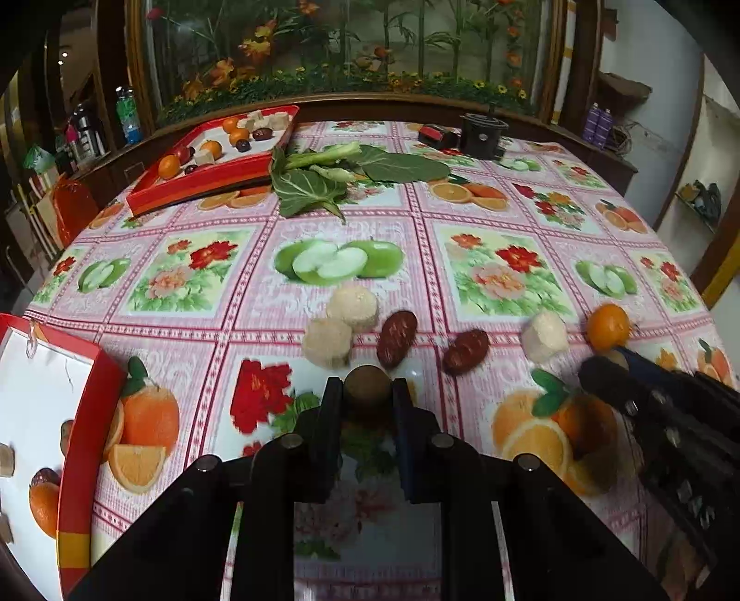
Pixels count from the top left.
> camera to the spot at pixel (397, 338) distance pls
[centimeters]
About 13.2 centimeters
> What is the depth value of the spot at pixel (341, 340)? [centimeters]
About 13.0 centimeters
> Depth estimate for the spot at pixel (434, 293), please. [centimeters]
About 16.8 centimeters
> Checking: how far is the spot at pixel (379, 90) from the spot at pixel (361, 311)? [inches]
About 44.3 inches
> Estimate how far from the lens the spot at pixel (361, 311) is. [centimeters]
About 14.1 centimeters
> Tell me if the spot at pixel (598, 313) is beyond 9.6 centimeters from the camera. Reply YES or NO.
YES
